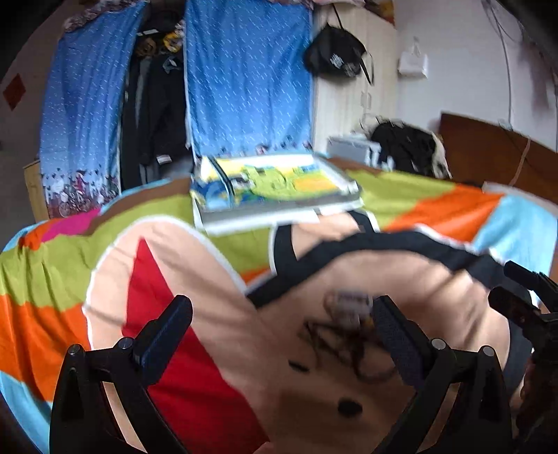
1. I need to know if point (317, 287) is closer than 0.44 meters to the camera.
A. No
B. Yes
B. Yes
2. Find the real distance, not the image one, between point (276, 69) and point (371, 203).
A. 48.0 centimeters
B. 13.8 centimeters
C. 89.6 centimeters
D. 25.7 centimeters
C. 89.6 centimeters
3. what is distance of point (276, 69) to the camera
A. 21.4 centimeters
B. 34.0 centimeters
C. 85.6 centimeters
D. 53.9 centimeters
C. 85.6 centimeters
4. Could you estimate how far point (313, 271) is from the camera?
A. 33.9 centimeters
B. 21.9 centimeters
A. 33.9 centimeters
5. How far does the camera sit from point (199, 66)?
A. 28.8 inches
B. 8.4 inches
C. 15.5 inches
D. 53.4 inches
A. 28.8 inches
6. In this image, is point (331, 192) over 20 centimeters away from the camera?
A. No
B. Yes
B. Yes
